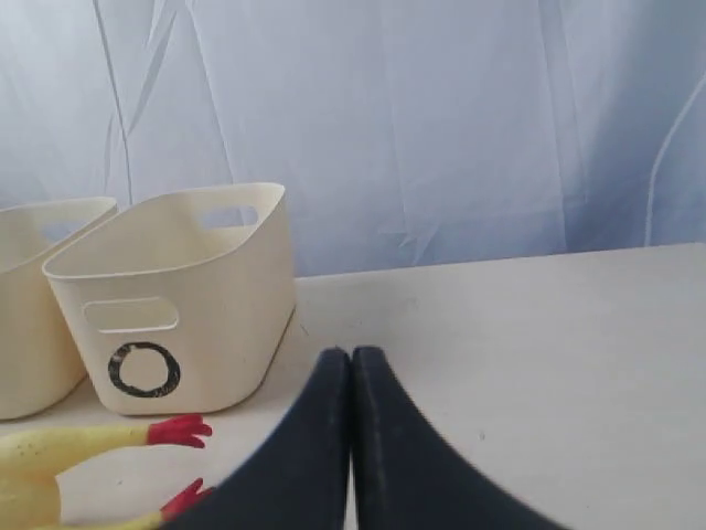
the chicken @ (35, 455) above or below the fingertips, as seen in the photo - below
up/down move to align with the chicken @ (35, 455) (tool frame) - 17 cm down
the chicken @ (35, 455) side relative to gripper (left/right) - left
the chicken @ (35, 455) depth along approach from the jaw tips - 18 cm
